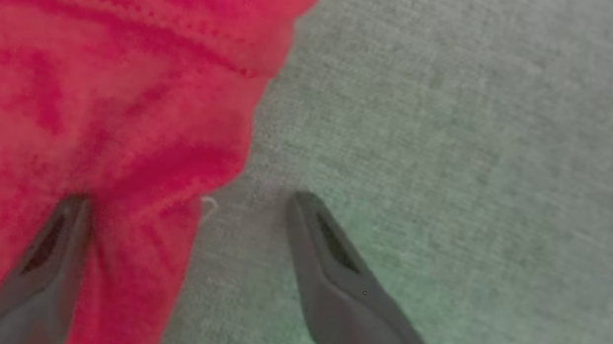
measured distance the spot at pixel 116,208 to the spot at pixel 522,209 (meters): 0.10
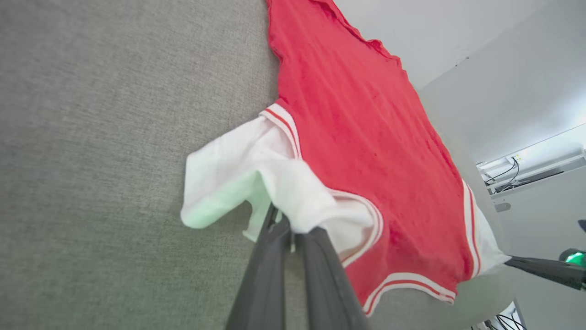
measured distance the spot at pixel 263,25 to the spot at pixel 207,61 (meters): 0.09
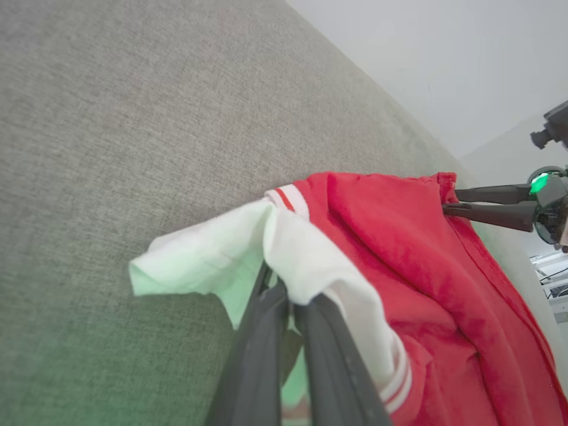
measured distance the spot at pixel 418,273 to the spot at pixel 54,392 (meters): 0.19
